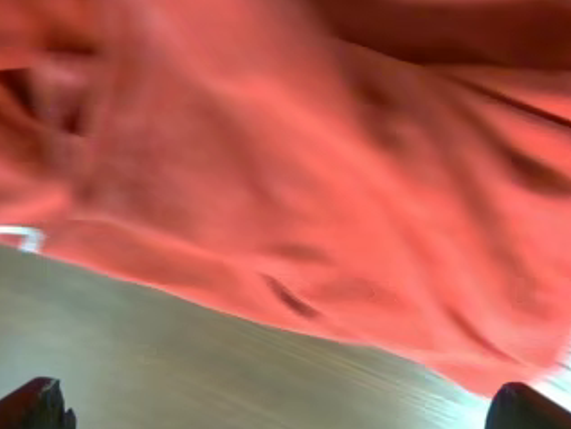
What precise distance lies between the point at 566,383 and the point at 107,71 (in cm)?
23.1

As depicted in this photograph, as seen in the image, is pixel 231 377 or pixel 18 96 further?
pixel 231 377

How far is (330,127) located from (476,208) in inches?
2.08

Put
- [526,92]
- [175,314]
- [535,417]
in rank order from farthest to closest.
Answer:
[175,314] → [526,92] → [535,417]

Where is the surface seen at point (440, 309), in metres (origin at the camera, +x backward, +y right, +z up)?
(-0.212, 0.056, -0.034)

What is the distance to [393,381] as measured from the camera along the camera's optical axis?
0.277m

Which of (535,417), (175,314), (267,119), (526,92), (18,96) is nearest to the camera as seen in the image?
(535,417)

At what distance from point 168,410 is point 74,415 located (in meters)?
0.062

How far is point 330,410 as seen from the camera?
29.3cm

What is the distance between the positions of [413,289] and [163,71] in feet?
0.396

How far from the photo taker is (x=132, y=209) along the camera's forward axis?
0.239 m

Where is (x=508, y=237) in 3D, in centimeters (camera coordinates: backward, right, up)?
(-19.0, 7.2, -0.7)

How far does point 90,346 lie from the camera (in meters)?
0.316

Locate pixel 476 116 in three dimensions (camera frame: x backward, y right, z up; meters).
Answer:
(-0.182, 0.060, 0.031)

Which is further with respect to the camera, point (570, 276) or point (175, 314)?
point (175, 314)

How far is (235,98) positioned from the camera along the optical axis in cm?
20.3

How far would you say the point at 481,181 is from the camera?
0.184m

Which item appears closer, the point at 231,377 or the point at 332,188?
the point at 332,188

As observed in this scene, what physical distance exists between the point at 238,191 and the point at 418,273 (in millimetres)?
73

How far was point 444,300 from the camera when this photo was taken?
0.210 metres

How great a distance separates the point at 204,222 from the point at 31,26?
4.05 inches

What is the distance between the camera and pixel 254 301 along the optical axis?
0.266 meters

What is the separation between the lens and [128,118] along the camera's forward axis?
0.221 meters
